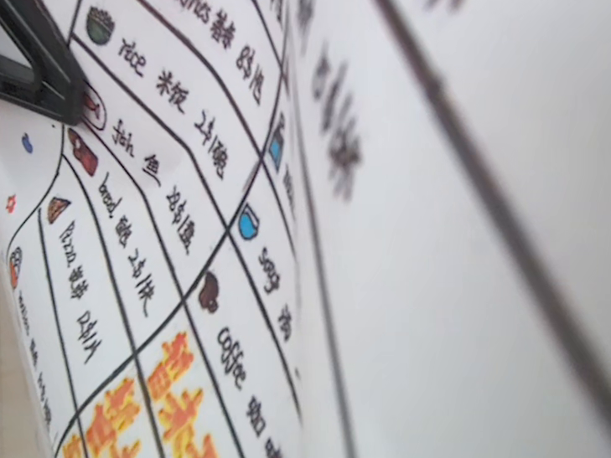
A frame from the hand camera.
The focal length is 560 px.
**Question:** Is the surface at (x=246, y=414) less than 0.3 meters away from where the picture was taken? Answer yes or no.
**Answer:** yes

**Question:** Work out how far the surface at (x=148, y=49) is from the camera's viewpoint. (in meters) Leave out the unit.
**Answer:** 0.140

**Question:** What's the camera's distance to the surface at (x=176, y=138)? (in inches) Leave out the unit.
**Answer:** 5.6

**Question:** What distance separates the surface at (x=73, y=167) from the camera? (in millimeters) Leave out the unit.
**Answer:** 169

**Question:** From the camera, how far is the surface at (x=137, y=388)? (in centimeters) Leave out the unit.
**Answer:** 15.1

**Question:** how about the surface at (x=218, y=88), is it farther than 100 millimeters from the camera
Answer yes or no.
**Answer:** yes

